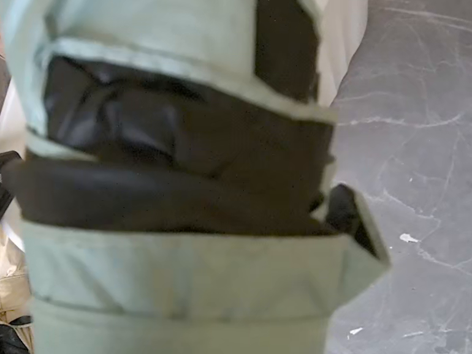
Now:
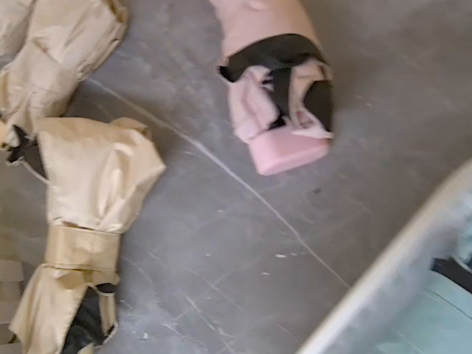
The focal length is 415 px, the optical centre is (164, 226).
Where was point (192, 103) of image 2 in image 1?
hidden
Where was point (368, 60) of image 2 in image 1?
hidden
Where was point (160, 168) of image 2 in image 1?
hidden
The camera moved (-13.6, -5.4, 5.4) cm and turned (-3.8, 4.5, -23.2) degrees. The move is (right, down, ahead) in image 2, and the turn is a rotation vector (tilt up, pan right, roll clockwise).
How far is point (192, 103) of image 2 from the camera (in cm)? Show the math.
In image 1: hidden, so can't triangulate
Depth ≈ 36.4 cm
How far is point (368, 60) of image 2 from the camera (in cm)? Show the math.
In image 1: hidden, so can't triangulate
Depth ≈ 30.9 cm
